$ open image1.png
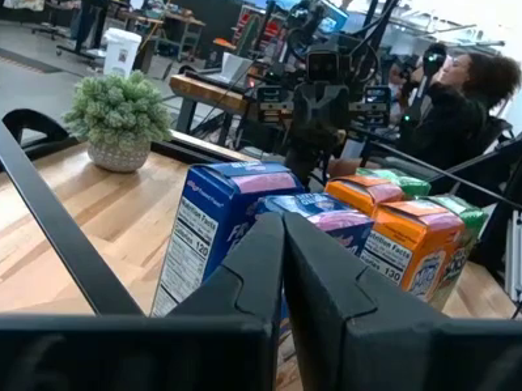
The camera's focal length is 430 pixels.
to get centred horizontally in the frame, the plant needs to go right.
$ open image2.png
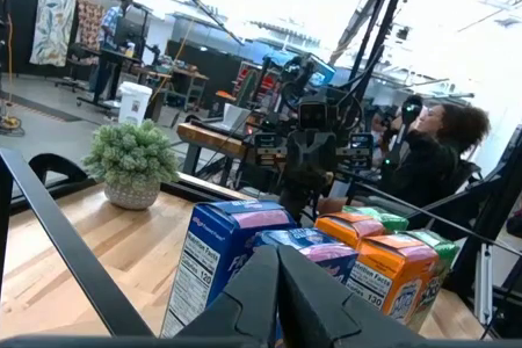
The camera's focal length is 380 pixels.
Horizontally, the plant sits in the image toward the left.
